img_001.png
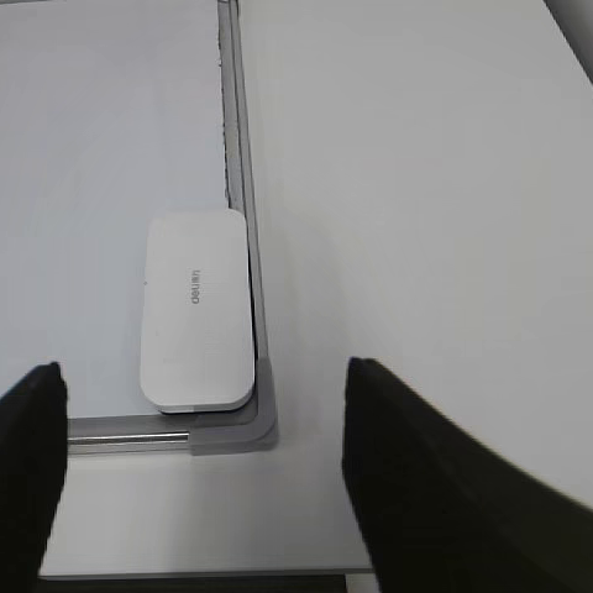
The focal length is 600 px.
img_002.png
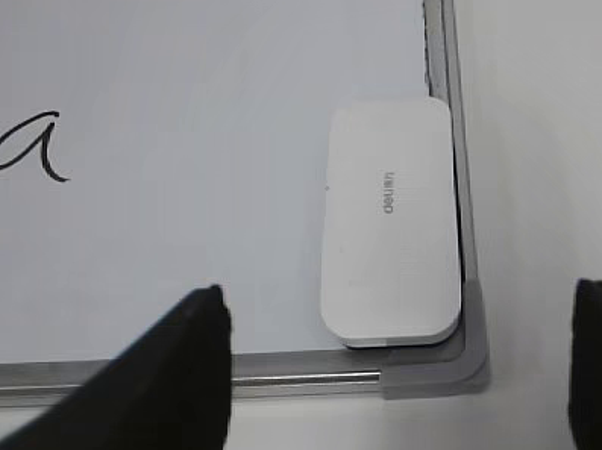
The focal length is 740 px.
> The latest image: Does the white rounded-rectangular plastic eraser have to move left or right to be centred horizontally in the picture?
left
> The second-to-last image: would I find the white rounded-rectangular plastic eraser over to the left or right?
left
